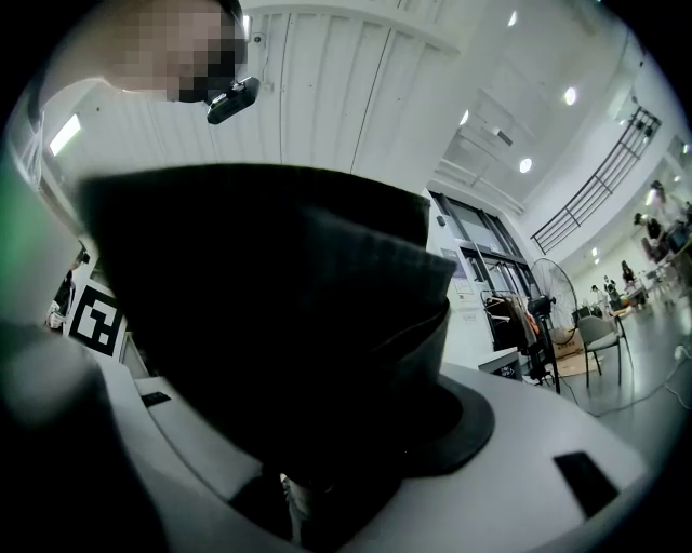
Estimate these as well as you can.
Query: Estimate the true distance between the spot at pixel (489, 240) and the spot at pixel (477, 295). Use cm. Roughly is fine. Just the number.
Result: 259
Query: the depth at the spot at pixel (340, 145)? Use cm. Roughly is fine. Just the number.
Result: 134
Query: Say the depth of the spot at pixel (455, 225). Use cm. Roughly is fine. Just the number.
Result: 311
Query: From the camera's point of view, is the spot at pixel (477, 295) or the spot at pixel (429, 148) farther away?
Result: spot at pixel (477, 295)
Query: Determine the distance from the spot at pixel (310, 131) to the spot at pixel (455, 225). Use cm. Roughly is fine. Just the number.
Result: 331
Query: In this picture, how far from the camera is the spot at pixel (466, 233)? Use cm. Roughly is fine. Just the number.
Result: 289
Query: Find the distance between the spot at pixel (310, 131) and the camera. Use cm. Roughly is fine. Just the number.
Result: 120
